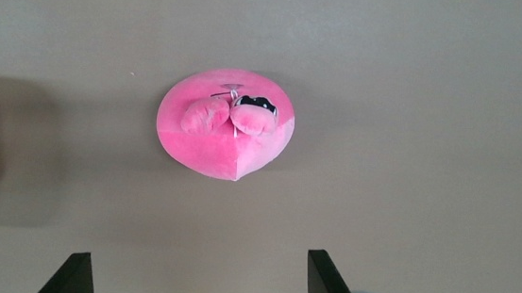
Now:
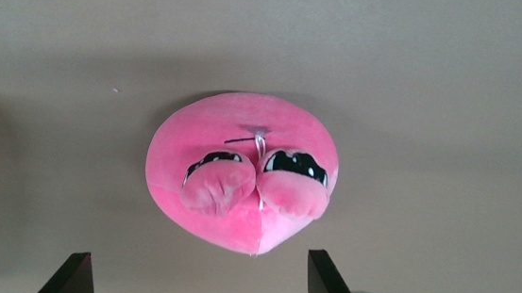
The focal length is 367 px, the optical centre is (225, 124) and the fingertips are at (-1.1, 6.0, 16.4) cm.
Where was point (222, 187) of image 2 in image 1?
[206, 111]
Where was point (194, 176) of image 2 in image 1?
[190, 109]
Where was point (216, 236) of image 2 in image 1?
[207, 164]
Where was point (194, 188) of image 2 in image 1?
[190, 115]
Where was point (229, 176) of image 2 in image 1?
[211, 104]
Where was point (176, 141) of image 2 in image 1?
[177, 98]
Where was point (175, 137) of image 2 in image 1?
[176, 96]
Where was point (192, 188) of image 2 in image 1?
[188, 116]
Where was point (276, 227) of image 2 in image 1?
[246, 150]
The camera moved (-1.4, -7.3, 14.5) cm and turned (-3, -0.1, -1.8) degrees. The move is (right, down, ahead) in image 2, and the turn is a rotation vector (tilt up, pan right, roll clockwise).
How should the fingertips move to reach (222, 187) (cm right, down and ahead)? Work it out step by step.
Same point in image 1: (206, 111)
Lens distortion: small
Without the rotation = (206, 111) rotated by (3, 0.1, 1.8) degrees = (207, 91)
Parallax in y = 91 - 187 = -96 px
Pixels from centre = 91 - 124 = -33 px
Depth = (focal length × move down - pixels from centre × move ahead) / parallax = (367 × (-7.3) - (-33) × 14.5) / (-96) = (-2679.1 - (-478.5)) / (-96) = -2200.6 / (-96) = 22.9 cm
Right of the camera = (x - centre x) × depth / focal length = (222 - 225) × 22.9 / 367 = -0.2 cm
Down from the camera = (y - centre y) × depth / focal length = (187 - 124) × 22.9 / 367 = 3.9 cm
From the fingertips = (right, down, depth) - fingertips = (-0.2, 3.9, 22.9) - (-1.1, 6.0, 16.4) = (0.9, -2.1, 6.5) cm
If I closed now, would that point be between the fingertips? no
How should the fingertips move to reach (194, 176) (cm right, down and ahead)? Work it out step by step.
Same point in image 1: (190, 109)
Lens distortion: small
Without the rotation = (190, 109) rotated by (3, 0.1, 1.8) degrees = (191, 89)
Parallax in y = 89 - 176 = -87 px
Pixels from centre = 89 - 124 = -35 px
Depth = (focal length × move down - pixels from centre × move ahead) / parallax = (367 × (-7.3) - (-35) × 14.5) / (-87) = (-2679.1 - (-507.5)) / (-87) = -2171.6 / (-87) = 25.0 cm
Right of the camera = (x - centre x) × depth / focal length = (194 - 225) × 25.0 / 367 = -2.1 cm
Down from the camera = (y - centre y) × depth / focal length = (176 - 124) × 25.0 / 367 = 3.5 cm
From the fingertips = (right, down, depth) - fingertips = (-2.1, 3.5, 25.0) - (-1.1, 6.0, 16.4) = (-1.0, -2.5, 8.6) cm
If I closed now, would that point be between the fingertips? no
